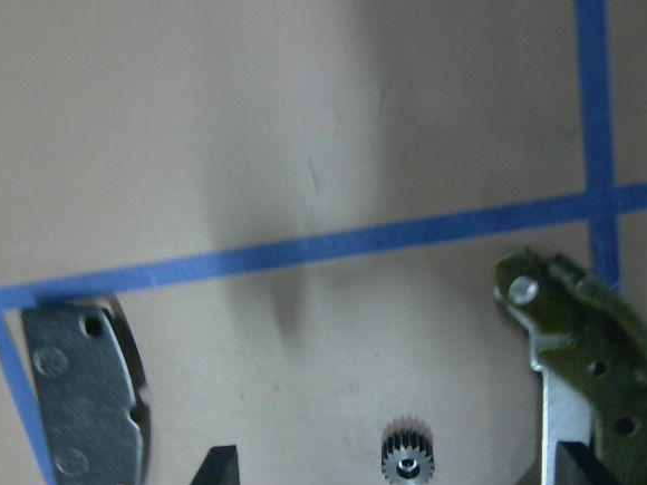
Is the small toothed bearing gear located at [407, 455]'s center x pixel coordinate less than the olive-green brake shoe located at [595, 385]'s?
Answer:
yes
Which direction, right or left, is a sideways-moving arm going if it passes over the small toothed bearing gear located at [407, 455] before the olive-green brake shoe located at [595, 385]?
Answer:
right
